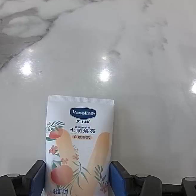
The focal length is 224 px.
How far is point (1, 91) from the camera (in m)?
0.20
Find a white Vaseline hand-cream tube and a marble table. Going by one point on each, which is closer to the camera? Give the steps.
White Vaseline hand-cream tube: pixel (78, 153), depth ≈ 14.3 cm
Marble table: pixel (49, 34), depth ≈ 23.9 cm
Compare the depths: 14.3 < 23.9
Closer to the camera: white Vaseline hand-cream tube
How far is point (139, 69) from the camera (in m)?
0.23
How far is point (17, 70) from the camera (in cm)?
21.1
